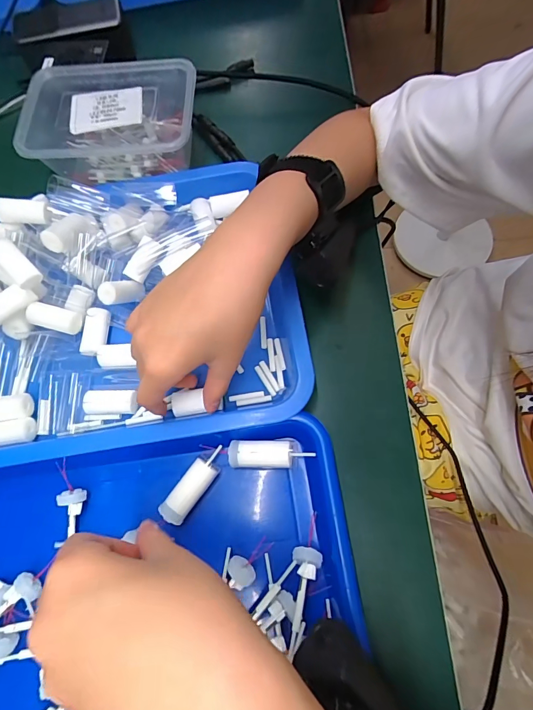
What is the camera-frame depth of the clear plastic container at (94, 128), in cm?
38.4
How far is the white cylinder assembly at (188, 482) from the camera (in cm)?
28.6
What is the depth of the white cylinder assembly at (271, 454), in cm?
29.1
